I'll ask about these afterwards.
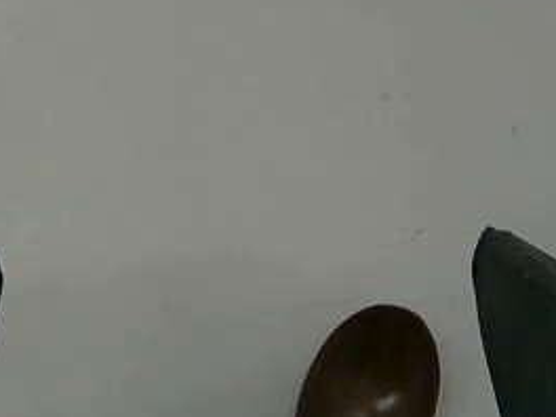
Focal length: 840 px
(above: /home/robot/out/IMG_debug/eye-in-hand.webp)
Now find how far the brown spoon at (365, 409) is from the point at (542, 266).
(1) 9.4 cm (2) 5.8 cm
1
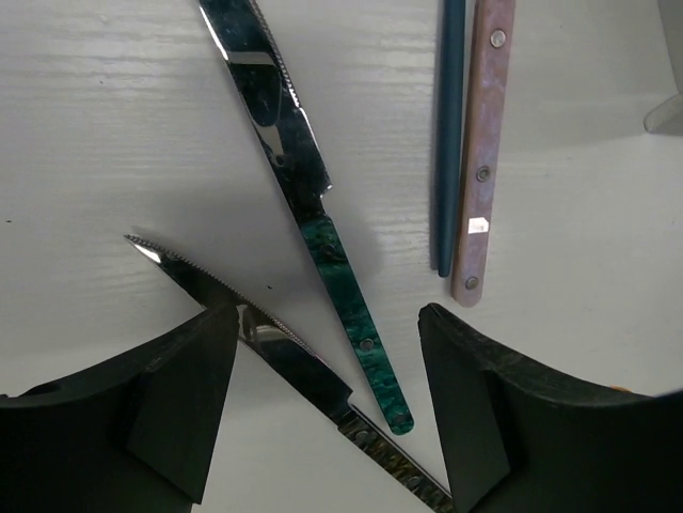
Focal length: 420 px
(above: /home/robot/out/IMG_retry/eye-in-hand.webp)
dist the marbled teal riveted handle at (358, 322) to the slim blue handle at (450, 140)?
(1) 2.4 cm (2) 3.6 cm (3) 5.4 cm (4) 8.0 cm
4
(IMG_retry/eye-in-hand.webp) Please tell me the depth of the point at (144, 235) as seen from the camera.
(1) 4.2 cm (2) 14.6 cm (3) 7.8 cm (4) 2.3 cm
2
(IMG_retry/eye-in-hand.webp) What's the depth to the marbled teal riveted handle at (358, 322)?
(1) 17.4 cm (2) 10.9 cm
1
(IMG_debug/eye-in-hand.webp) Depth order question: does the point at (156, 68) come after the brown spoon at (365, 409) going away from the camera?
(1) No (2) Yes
2
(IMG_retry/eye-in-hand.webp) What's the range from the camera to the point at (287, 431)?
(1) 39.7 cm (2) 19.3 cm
2
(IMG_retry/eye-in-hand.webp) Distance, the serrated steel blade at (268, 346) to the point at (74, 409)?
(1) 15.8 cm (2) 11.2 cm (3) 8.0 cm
2
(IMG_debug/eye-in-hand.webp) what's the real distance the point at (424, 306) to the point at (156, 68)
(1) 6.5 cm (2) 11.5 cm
2
